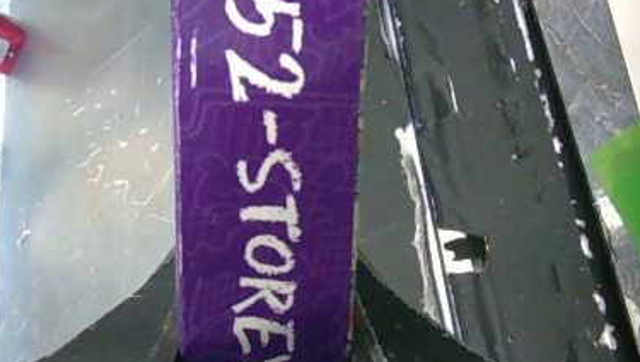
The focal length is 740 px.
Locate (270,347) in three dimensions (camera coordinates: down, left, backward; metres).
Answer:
(0.019, 0.006, -0.086)

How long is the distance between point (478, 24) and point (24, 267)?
0.394 metres

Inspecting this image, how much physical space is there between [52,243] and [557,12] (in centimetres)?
39.0

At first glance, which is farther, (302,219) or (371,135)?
(371,135)

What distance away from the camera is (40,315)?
0.522 meters

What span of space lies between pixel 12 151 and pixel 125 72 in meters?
0.165

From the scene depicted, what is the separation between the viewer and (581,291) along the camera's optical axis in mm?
276

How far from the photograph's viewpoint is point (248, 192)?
0.080 metres

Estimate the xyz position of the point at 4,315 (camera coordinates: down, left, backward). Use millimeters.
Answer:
(103, 244, -558)

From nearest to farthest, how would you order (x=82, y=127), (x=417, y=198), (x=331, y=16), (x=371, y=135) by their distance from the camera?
(x=331, y=16), (x=417, y=198), (x=371, y=135), (x=82, y=127)

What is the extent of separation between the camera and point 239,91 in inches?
3.03

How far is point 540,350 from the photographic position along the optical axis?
0.281m

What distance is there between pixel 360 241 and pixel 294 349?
0.848 feet

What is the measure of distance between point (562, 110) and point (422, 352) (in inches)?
9.18

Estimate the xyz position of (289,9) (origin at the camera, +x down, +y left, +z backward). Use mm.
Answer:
(-18, 3, -75)

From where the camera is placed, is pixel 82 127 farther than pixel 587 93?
Yes

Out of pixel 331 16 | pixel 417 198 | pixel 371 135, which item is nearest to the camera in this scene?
pixel 331 16

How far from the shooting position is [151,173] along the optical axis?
1.538ft

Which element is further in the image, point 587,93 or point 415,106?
point 415,106

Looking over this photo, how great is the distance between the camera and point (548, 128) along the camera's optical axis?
0.298 meters

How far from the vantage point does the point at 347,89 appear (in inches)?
3.07

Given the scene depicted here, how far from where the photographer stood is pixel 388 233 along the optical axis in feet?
1.099
